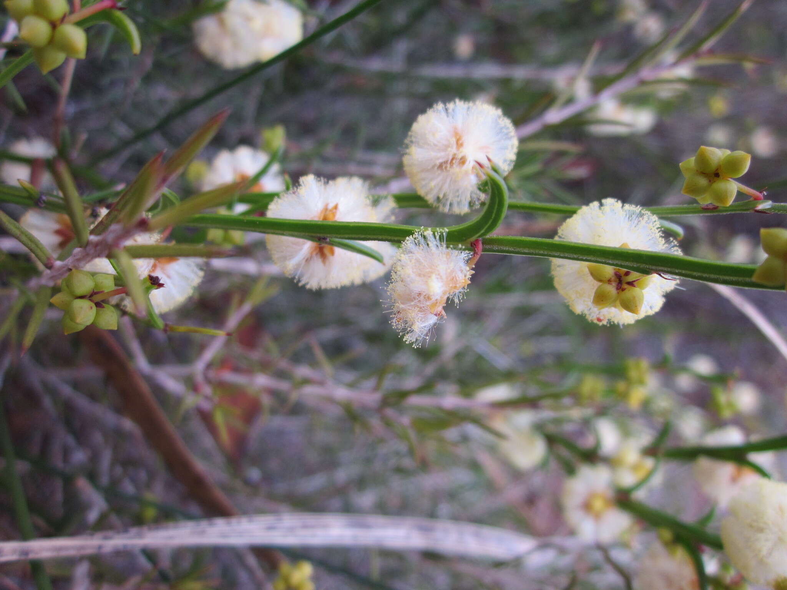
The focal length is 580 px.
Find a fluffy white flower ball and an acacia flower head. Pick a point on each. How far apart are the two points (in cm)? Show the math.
Fluffy white flower ball: at (326, 255), depth ~ 5.6 cm
Acacia flower head: at (610, 281), depth ~ 4.8 cm
Difference in the image plane ~ 2.4 cm
Depth difference = 5.6 - 4.8 = 0.8 cm
Straight-line distance = sqrt(difference in the image plane**2 + depth difference**2) = sqrt(2.4**2 + 0.8**2) = 2.5 cm
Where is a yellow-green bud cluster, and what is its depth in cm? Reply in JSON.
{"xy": [714, 174], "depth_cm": 4.8}
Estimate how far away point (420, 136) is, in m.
0.055
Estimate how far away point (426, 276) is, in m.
0.046
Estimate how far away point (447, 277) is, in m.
0.046
